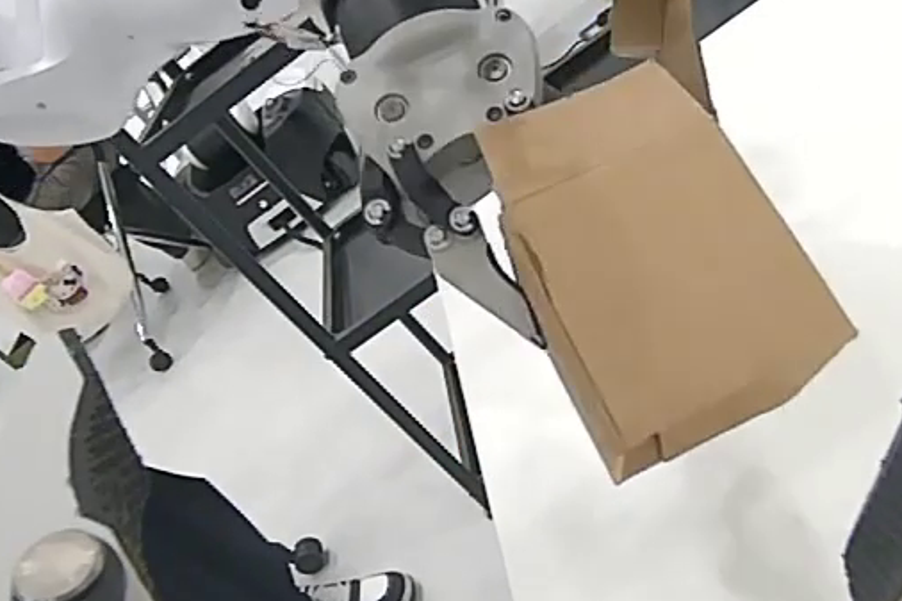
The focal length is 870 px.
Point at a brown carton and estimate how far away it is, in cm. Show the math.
Pixel: (683, 311)
Endpoints: (513, 265), (740, 161)
Size in pixels = sqrt((740 - 513)^2 + (265 - 161)^2) = 250 px
Actual size ≈ 7.7 cm
Depth = focal length * actual size / size in pixels = 870 * 7.7 / 250 = 26.8 cm
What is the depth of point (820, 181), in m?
0.473
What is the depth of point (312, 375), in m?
1.795
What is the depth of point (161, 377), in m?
2.227
